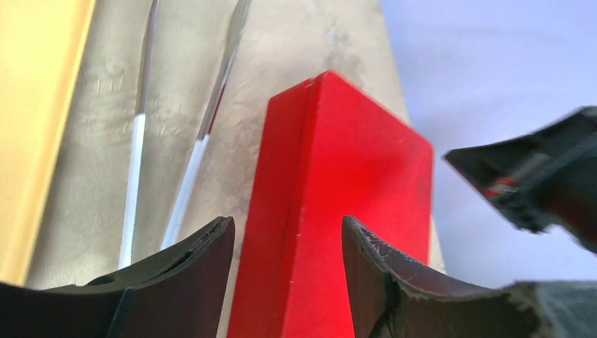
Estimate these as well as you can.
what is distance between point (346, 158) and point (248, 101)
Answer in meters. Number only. 0.106
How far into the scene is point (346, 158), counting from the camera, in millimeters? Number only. 261
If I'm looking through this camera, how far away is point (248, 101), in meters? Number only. 0.283
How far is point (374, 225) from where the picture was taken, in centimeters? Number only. 27.8
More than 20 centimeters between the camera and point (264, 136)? Yes
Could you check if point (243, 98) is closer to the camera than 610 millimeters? Yes
